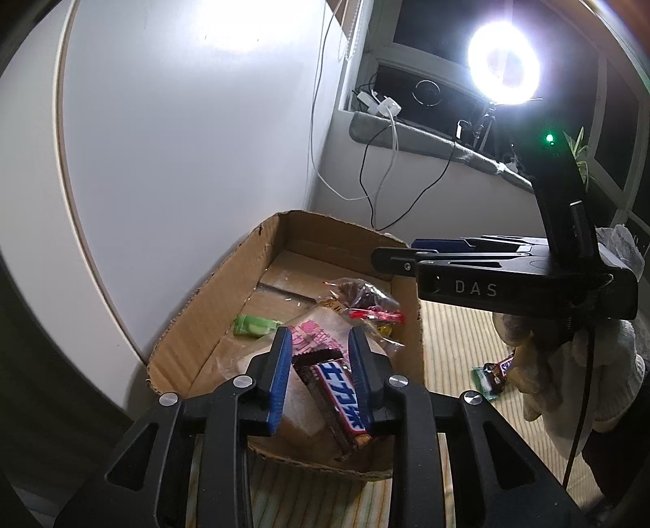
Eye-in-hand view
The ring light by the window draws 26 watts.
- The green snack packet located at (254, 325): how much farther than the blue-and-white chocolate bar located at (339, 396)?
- Depth difference is 9 cm.
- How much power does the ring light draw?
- 26 watts.
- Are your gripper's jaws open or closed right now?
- Open.
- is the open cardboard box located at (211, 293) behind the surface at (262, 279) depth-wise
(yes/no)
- no
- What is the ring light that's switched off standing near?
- The ring light is on, and it's by the window.
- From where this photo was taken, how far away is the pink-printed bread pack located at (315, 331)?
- The camera is 19 cm from the pink-printed bread pack located at (315, 331).
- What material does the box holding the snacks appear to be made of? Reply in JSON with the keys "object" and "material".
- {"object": "box", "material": "cardboard"}
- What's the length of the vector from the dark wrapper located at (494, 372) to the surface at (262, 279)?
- That's roughly 29 cm.
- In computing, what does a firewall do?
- It filters network traffic to block unwanted connections.
